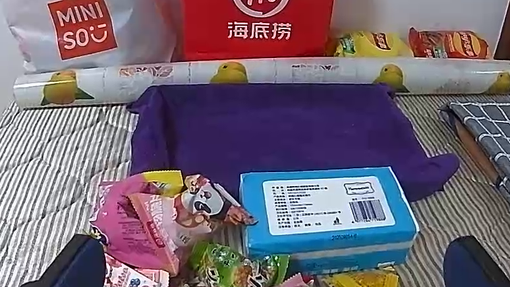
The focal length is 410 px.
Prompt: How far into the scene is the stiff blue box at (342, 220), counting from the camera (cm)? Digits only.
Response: 34.7

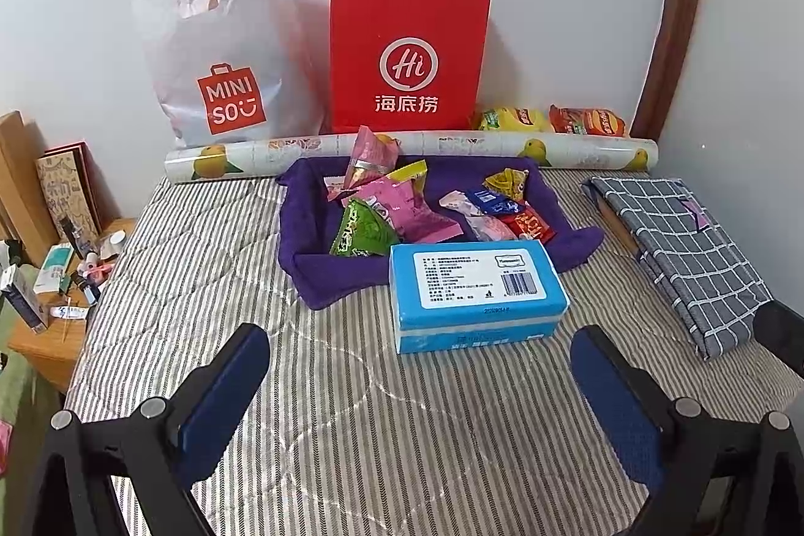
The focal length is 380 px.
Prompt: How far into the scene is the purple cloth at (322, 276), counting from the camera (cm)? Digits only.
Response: 36.2

